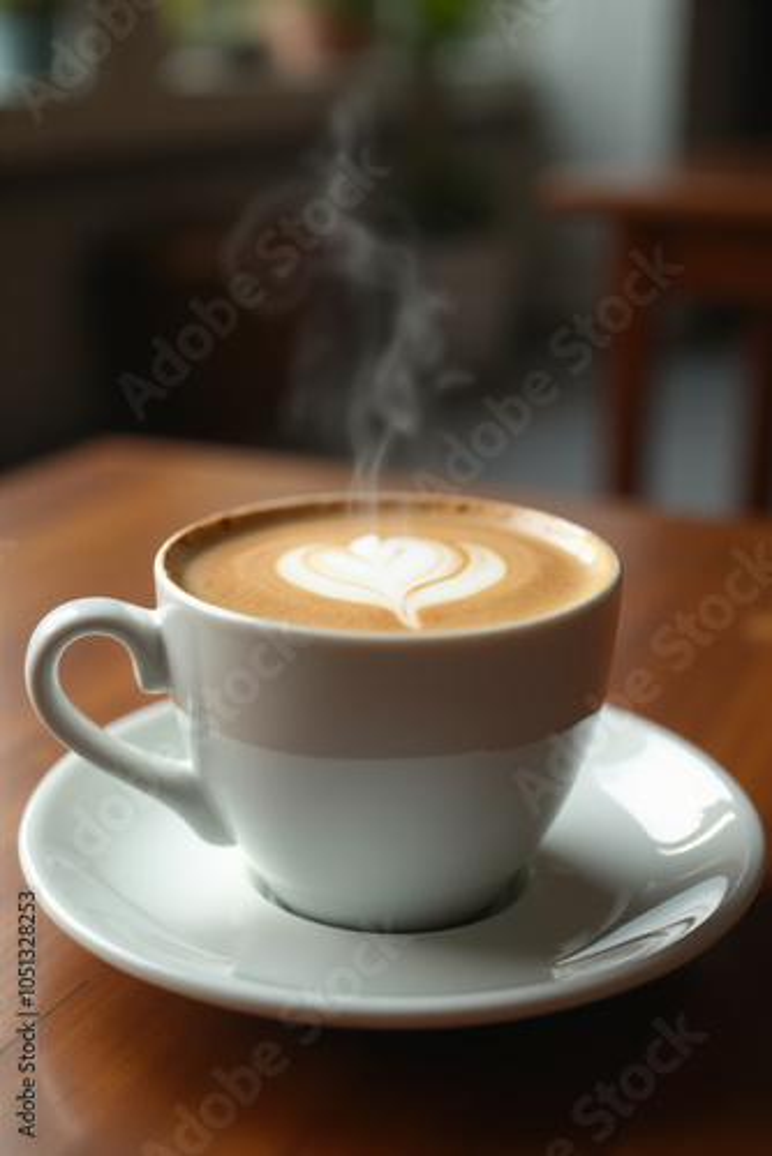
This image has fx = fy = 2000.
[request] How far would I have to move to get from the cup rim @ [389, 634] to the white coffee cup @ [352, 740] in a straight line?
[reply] 22 millimeters.
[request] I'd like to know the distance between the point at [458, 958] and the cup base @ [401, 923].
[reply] 18 millimeters.
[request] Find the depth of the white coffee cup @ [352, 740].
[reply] 368 millimeters.
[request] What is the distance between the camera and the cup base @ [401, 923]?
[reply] 387 millimeters.
